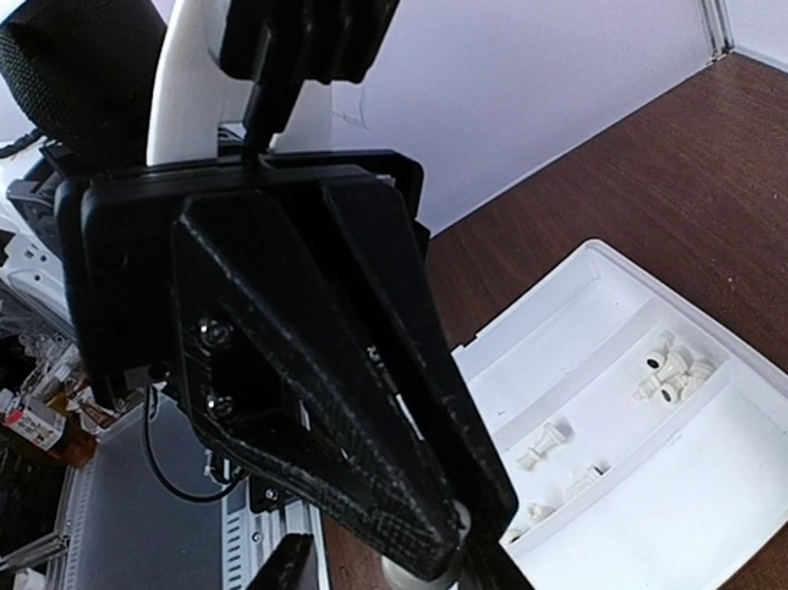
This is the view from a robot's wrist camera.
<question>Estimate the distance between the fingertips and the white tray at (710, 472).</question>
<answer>27.7 centimetres</answer>
